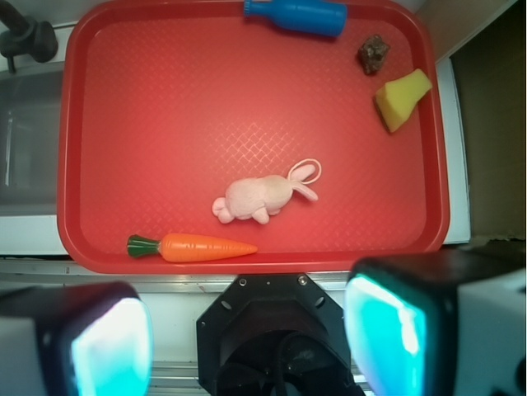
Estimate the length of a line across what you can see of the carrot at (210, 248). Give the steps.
Physical span ≈ 12.4 cm
Edges: (127, 248), (256, 248)
Span in pixels = 256 - 127 = 129 px
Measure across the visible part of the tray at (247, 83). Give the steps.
Physical span ≈ 40.7 cm
Edges: (60, 136), (443, 136)
Span in pixels = 443 - 60 = 383 px
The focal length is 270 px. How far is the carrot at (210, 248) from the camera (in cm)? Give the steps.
Depth = focal length * physical span / span in pixels = 270 * 12.4 / 129 = 26.0 cm
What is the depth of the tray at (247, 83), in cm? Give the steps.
Depth = focal length * physical span / span in pixels = 270 * 40.7 / 383 = 28.7 cm
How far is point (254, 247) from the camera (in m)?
0.272
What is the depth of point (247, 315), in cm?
24.5
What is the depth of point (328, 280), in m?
0.283
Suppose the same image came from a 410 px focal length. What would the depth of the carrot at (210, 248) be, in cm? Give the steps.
Depth = focal length * physical span / span in pixels = 410 * 12.4 / 129 = 39.4 cm
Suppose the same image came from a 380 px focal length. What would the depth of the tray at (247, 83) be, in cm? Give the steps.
Depth = focal length * physical span / span in pixels = 380 * 40.7 / 383 = 40.4 cm
